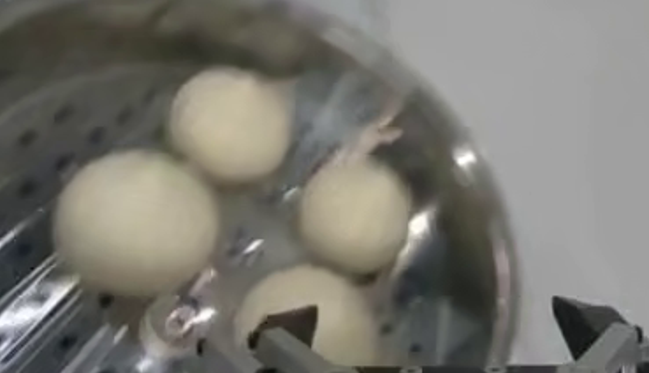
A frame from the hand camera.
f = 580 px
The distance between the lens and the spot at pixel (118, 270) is 286 millimetres.
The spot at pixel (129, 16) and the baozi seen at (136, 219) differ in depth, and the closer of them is the baozi seen at (136, 219).
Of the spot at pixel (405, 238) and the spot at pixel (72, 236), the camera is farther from the spot at pixel (405, 238).
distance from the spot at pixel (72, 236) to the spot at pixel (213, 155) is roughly 85 millimetres
